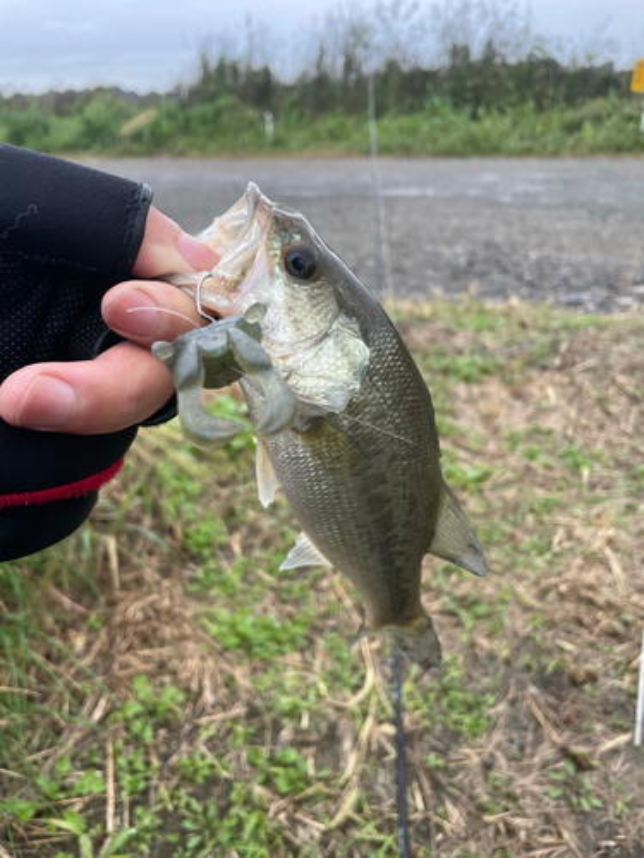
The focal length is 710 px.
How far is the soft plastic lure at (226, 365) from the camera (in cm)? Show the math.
Endpoints: (219, 319), (265, 436)
Actual size ≈ 2.7 cm
Size in the image = √((265 - 219)² + (436 - 319)²) = 126 px
Distance from the camera = focal length · actual size / size in the image = 710 · 2.7 / 126 = 15.2 cm
